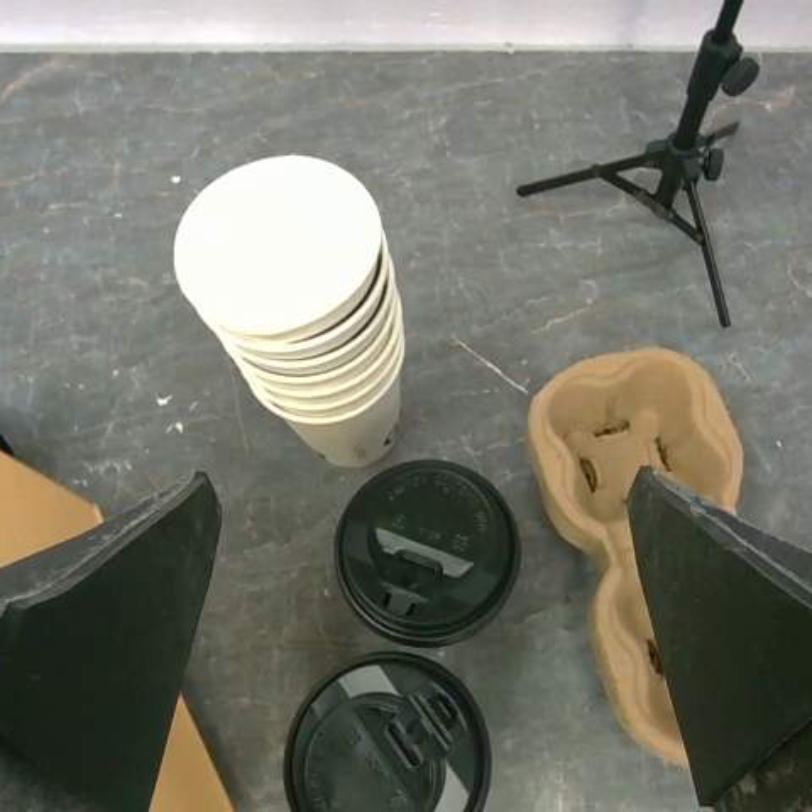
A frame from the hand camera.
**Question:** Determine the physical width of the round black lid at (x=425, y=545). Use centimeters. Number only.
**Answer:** 8.6

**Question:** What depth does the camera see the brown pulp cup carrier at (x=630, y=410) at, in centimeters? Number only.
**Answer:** 43.9

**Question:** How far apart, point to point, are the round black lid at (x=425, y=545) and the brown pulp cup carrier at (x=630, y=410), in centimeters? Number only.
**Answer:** 16.6

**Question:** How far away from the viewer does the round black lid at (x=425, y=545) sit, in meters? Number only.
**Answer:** 0.347

